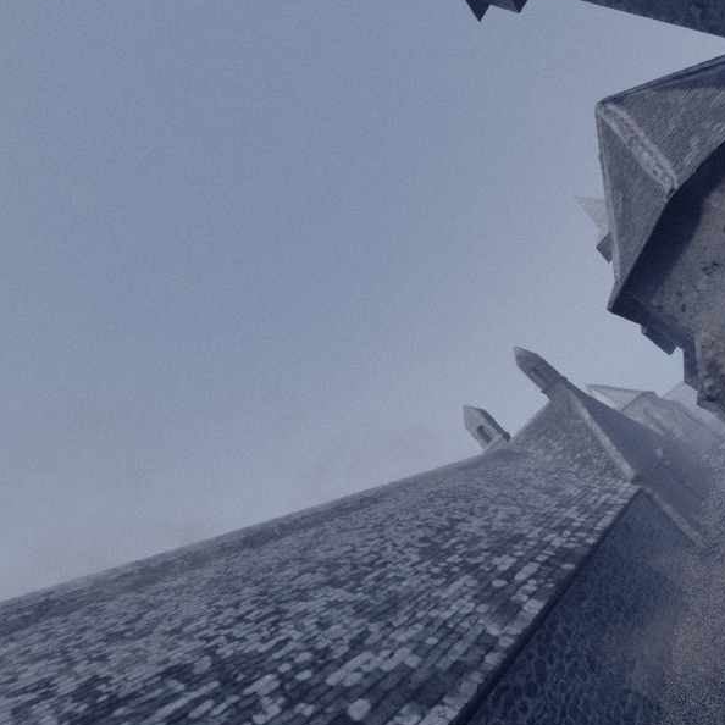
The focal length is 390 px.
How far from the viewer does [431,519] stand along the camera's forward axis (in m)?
13.1

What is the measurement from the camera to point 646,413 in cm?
4012

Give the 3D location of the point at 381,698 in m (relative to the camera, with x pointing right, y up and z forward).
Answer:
(0.28, -4.73, 5.36)

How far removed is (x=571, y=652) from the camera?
7.17 meters

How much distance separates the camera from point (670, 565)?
12.2m

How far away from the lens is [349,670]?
597 cm

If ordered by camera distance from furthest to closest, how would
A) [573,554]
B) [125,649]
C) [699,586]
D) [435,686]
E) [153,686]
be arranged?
[699,586] → [573,554] → [125,649] → [153,686] → [435,686]

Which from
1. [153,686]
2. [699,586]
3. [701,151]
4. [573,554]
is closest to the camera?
[153,686]

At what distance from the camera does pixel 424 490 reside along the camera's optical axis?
17.3 metres

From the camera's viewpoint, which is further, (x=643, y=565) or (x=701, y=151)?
(x=643, y=565)

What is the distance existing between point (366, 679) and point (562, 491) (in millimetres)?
12842

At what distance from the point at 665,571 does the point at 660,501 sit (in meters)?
4.89

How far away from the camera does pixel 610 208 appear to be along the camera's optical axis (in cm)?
1138

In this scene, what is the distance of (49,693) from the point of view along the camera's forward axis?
5.89 meters

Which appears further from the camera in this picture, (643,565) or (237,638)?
(643,565)

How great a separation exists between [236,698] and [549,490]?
558 inches

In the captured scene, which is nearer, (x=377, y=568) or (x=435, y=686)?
(x=435, y=686)

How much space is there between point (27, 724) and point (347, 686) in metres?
4.36

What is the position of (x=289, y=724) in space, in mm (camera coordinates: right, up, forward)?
(-938, -4729, 5002)

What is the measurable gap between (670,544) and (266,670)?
14.6 m

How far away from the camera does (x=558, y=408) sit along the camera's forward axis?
23878mm

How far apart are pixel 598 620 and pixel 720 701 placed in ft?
7.31

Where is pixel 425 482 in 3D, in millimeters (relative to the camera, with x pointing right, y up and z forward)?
(3073, -5847, 18681)
